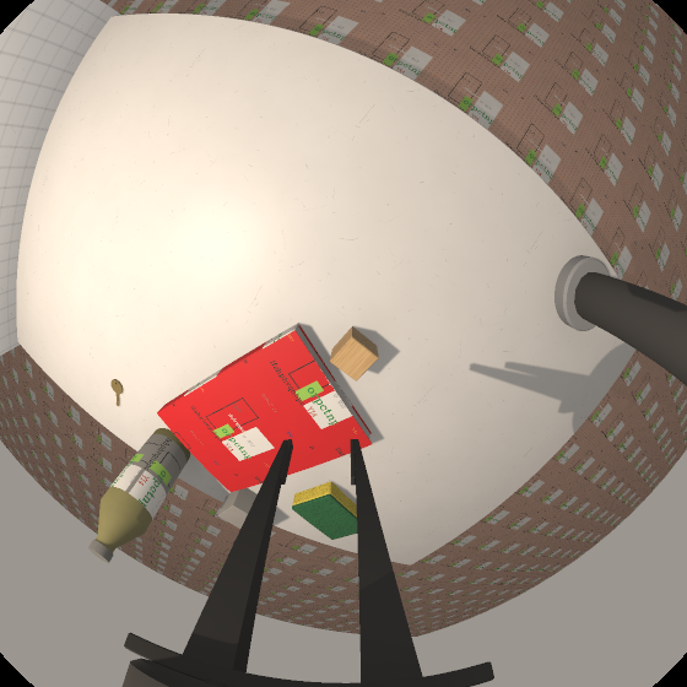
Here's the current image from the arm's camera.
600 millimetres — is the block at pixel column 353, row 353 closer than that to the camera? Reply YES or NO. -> YES
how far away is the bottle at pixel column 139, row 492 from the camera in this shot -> 253 millimetres
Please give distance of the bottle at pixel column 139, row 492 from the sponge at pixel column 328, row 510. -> 257 millimetres
